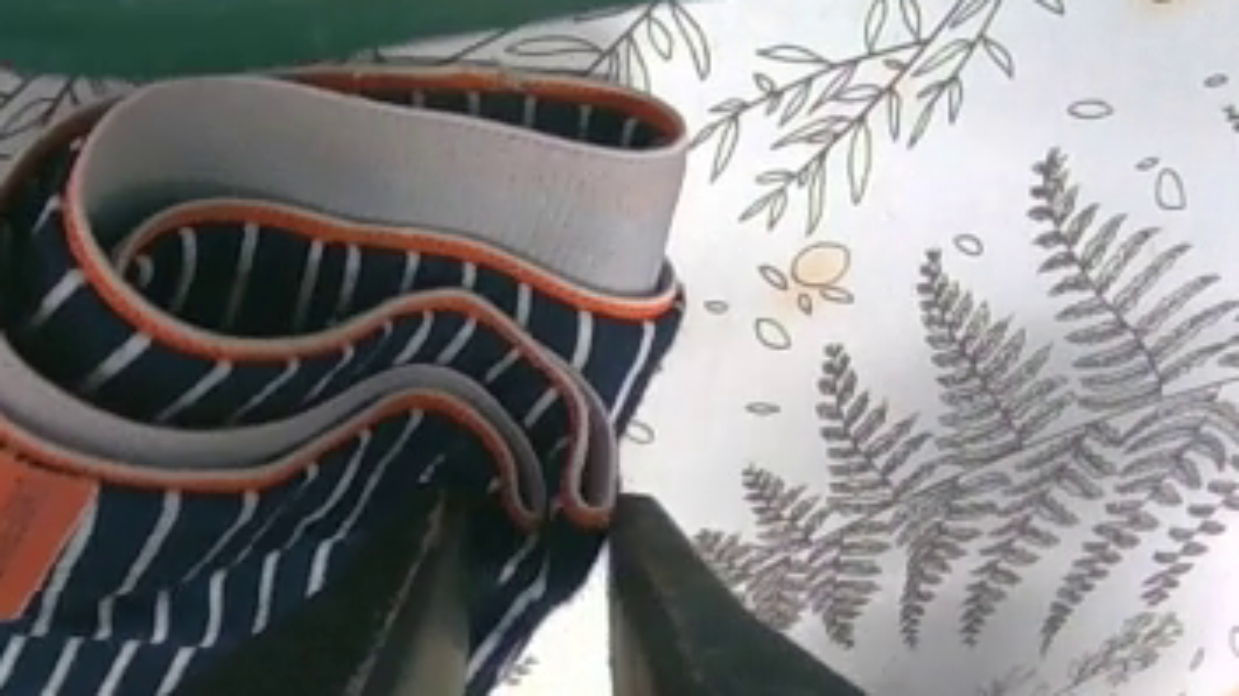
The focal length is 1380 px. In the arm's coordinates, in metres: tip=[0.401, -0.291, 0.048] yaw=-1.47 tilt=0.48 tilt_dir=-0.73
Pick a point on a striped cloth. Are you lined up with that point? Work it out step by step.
Striped cloth: at (250, 306)
Where the gripper would land: (533, 517)
Offset right in the image ≈ -0.027 m
Offset up in the image ≈ 0.029 m
Image right, in the arm's axes = (cos(yaw), sin(yaw)) = (cos(-1.47), sin(-1.47)) = (0.101, -0.995)
Image up, in the arm's axes = (-sin(yaw), cos(yaw)) = (0.995, 0.101)
Move = offset right * image right + offset up * image up = -0.027 * (0.101, -0.995) + 0.029 * (0.995, 0.101) = (0.026, 0.030) m
Target = tip + move = (0.401, -0.291) + (0.026, 0.030) = (0.427, -0.261) m
Length of the move = sqrt(0.026^2 + 0.030^2) = 0.040 m
Lined up (within 0.02 m)? 0.040 >= 0.02, so no
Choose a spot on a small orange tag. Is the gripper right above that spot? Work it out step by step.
Small orange tag: at (19, 512)
Where the gripper would land: (533, 517)
Offset right in the image ≈ -0.051 m
Offset up in the image ≈ 0.016 m
Image right, in the arm's axes = (cos(yaw), sin(yaw)) = (cos(-1.47), sin(-1.47)) = (0.101, -0.995)
Image up, in the arm's axes = (-sin(yaw), cos(yaw)) = (0.995, 0.101)
Move = offset right * image right + offset up * image up = -0.051 * (0.101, -0.995) + 0.016 * (0.995, 0.101) = (0.011, 0.052) m
Target = tip + move = (0.401, -0.291) + (0.011, 0.052) = (0.412, -0.239) m
Length of the move = sqrt(0.011^2 + 0.052^2) = 0.053 m
Lined up (within 0.02 m)? 0.053 >= 0.02, so no
